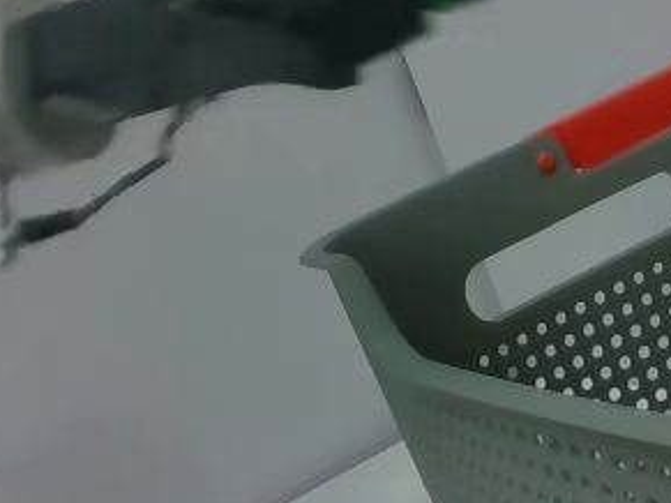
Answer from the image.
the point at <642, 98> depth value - 0.608 m
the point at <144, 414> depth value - 0.885 m
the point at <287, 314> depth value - 0.914 m
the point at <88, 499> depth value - 0.876 m
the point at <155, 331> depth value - 0.885 m
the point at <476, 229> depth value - 0.582 m
